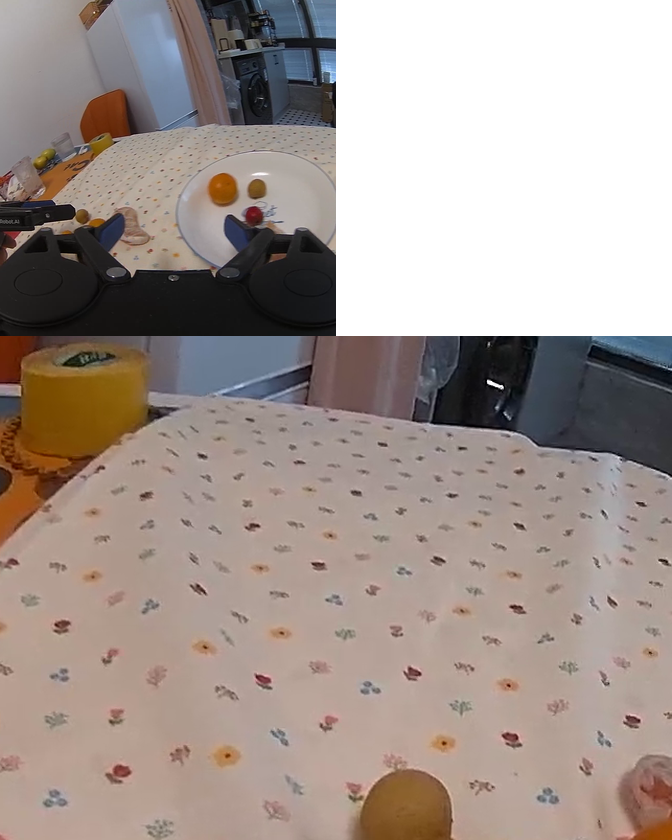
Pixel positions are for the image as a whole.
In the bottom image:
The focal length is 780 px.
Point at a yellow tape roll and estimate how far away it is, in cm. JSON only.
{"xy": [84, 399], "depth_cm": 37.8}
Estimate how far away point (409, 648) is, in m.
0.297
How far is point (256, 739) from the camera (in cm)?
22.5
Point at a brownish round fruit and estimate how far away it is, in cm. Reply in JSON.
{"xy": [404, 820], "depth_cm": 20.4}
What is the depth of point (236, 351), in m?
0.954
